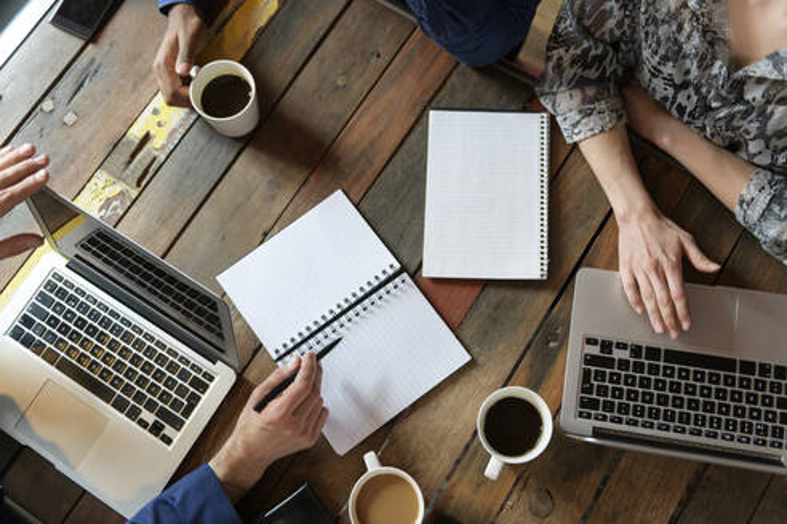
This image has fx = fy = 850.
Q1. What's the overall length of the blank notebook page near (306, 270) (millimetres)?
A1. Around 215 millimeters long.

Q2. How wide is the blank notebook page near (306, 270) from the gripper's point of view (millimetres)?
A2. Best guess: 129 millimeters.

Q3. How much length does the grey laptop lid near (138, 278) have (millimetres)?
A3. Roughly 322 millimeters.

